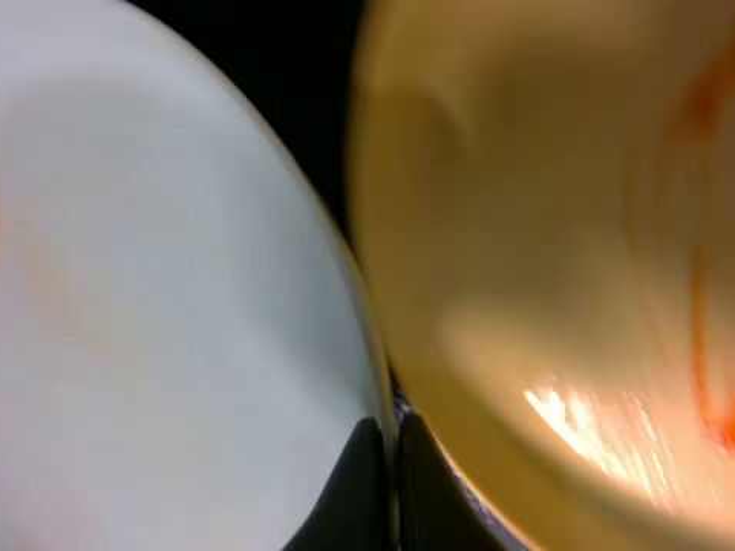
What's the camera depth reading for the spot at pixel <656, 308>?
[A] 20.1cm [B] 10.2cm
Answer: [B] 10.2cm
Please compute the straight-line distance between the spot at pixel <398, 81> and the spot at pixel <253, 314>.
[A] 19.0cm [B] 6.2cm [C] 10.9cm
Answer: [B] 6.2cm
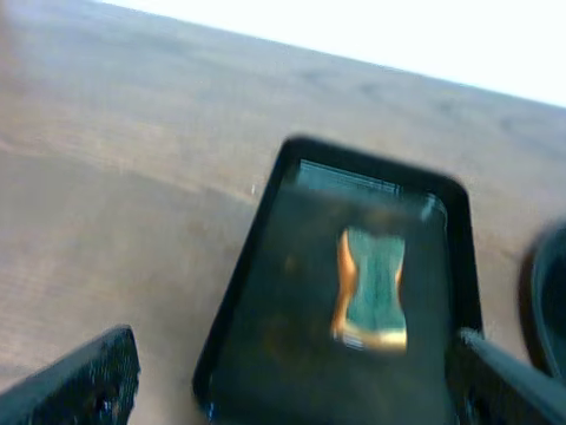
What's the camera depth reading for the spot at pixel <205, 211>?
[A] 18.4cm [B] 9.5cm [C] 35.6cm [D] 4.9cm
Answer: [C] 35.6cm
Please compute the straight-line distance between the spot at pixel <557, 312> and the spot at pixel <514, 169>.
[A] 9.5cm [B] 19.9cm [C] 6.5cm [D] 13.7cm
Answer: [B] 19.9cm
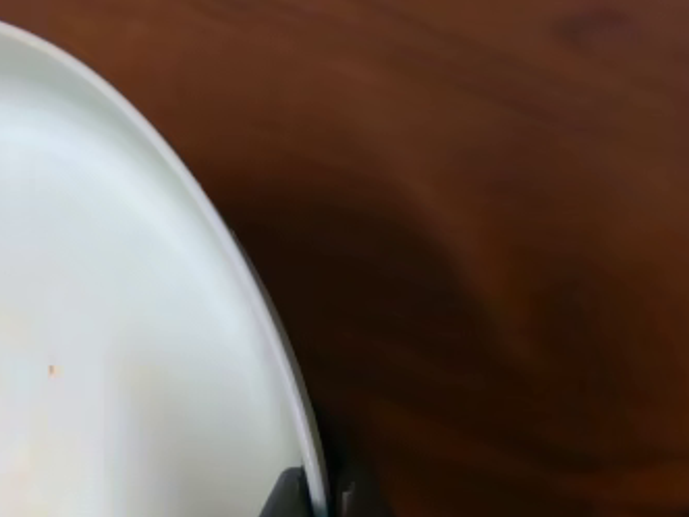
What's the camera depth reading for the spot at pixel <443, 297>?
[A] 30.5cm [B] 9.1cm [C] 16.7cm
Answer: [A] 30.5cm
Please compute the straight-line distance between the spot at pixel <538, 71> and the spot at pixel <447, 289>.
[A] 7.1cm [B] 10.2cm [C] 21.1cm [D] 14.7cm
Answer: [D] 14.7cm
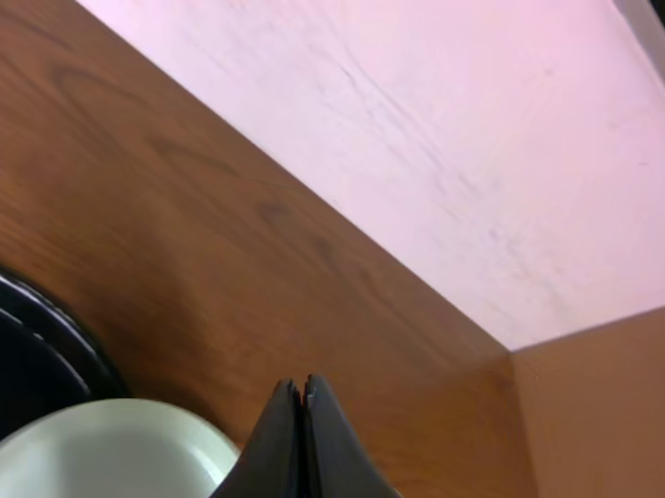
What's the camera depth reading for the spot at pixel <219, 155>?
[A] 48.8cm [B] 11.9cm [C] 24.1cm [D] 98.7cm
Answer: [A] 48.8cm
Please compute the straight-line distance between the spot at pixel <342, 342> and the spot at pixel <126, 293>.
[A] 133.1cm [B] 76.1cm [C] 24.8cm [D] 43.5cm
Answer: [C] 24.8cm
